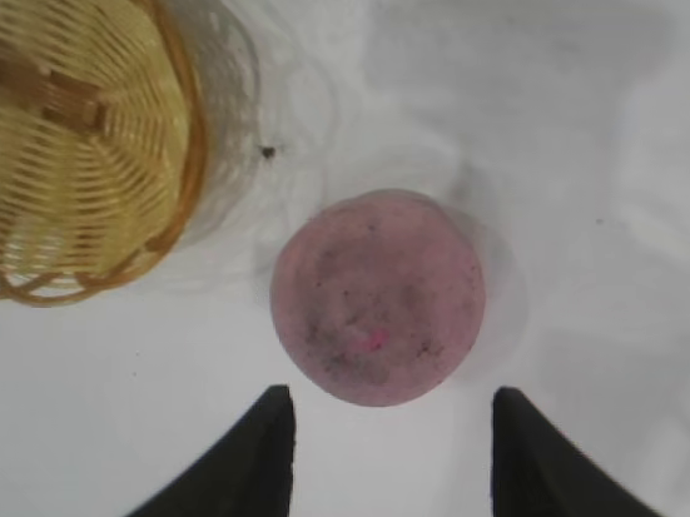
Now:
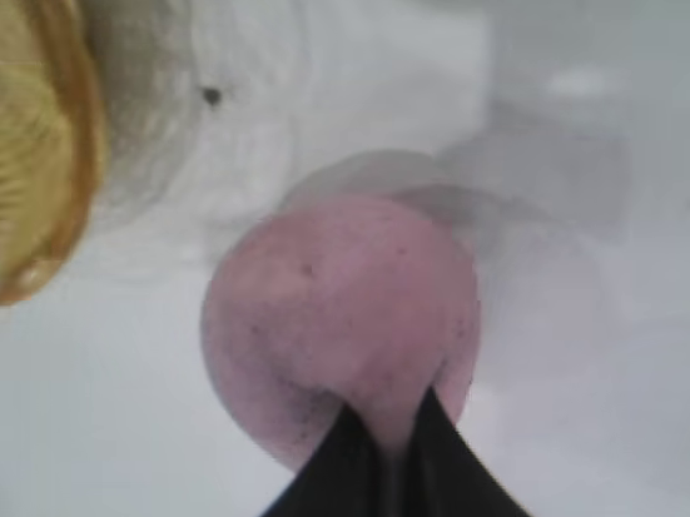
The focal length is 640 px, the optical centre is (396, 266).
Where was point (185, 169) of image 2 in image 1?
[242, 204]
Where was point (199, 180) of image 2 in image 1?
[251, 212]
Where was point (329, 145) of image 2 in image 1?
[349, 185]
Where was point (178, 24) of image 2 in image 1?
[248, 103]
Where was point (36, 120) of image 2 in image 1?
[149, 160]
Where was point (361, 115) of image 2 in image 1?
[372, 164]
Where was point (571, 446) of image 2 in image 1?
hidden
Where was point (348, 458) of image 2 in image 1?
on the gripper
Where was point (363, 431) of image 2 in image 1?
on the gripper
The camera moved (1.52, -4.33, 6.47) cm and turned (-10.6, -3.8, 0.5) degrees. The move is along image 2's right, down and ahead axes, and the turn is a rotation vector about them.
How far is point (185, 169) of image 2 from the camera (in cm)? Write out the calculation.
In image 1: (242, 204)
Lens distortion: small
Corrected for the turn = (242, 204) rotated by (10.6, 3.8, -0.5) degrees = (281, 84)
Parallax in x = 281 - 185 = 96 px
Pixels from centre = 281 - 396 = -115 px
Depth = (focal length * move right - pixels from centre * move ahead) / parallax = (640 * 1.52 - (-115) * 6.47) / 96 = (972.8 - (-744.05)) / 96 = 1716.85 / 96 = 17.9 cm
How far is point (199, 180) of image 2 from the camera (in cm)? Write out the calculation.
In image 1: (251, 212)
Lens distortion: small
Corrected for the turn = (251, 212) rotated by (10.6, 3.8, -0.5) degrees = (290, 92)
Parallax in x = 290 - 199 = 91 px
Pixels from centre = 290 - 396 = -106 px
Depth = (focal length * move right - pixels from centre * move ahead) / parallax = (640 * 1.52 - (-106) * 6.47) / 91 = (972.8 - (-685.82)) / 91 = 1658.62 / 91 = 18.2 cm
